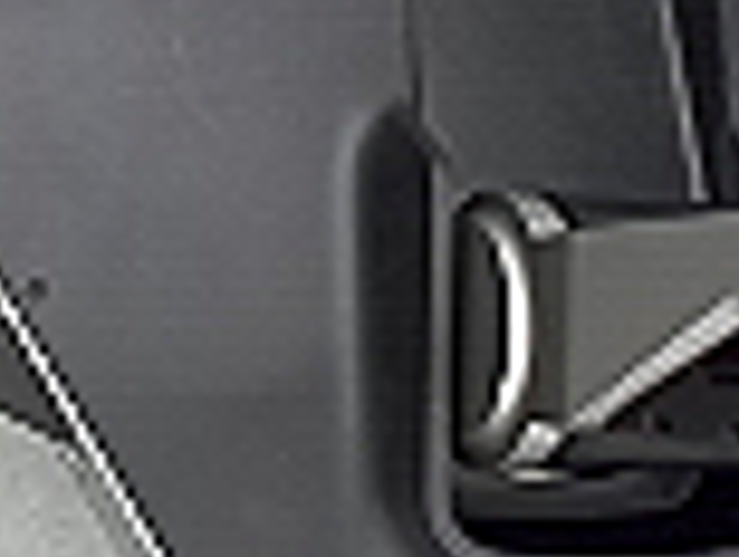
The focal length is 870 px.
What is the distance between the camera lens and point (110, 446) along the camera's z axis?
37.5 centimetres

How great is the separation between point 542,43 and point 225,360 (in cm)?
27.2

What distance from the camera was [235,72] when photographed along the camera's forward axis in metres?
0.43

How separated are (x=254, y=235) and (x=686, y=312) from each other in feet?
0.66

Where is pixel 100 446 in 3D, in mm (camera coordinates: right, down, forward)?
(-117, 73, 370)

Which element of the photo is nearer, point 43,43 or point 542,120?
point 43,43

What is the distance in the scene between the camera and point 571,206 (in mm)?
390

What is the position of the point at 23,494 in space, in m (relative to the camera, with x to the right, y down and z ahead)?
(-0.274, 0.171, 0.666)

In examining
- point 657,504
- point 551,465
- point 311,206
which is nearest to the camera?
point 551,465

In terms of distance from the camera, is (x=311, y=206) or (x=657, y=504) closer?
(x=311, y=206)

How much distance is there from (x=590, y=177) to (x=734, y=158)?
80 mm

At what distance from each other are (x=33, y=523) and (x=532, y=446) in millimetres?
478

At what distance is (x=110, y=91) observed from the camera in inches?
16.09

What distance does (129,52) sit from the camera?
415 mm

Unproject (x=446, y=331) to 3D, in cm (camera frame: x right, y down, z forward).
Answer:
(3.3, 2.4, 38.9)

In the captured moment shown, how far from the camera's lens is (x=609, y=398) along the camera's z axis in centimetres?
32.2

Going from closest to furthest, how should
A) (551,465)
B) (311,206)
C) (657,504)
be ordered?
1. (551,465)
2. (311,206)
3. (657,504)

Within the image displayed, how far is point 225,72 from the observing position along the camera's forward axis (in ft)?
1.40

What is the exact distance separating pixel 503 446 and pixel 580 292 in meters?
0.08

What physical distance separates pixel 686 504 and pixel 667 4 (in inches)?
11.81

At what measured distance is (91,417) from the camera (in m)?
0.38

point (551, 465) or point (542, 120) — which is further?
point (542, 120)

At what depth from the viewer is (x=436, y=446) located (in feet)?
1.26
